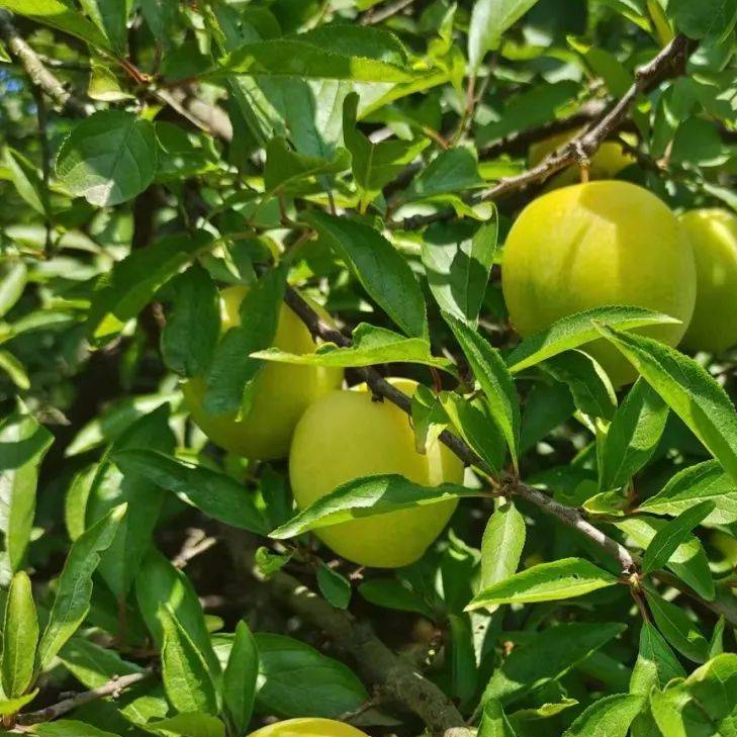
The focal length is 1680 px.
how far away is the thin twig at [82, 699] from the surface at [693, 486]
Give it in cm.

about 15.2 cm

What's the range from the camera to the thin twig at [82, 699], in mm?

about 393 mm

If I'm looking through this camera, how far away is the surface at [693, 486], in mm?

about 362 mm

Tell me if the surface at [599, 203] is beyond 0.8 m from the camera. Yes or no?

no

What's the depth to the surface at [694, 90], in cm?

about 44.0 cm

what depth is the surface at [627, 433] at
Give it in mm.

about 370 mm

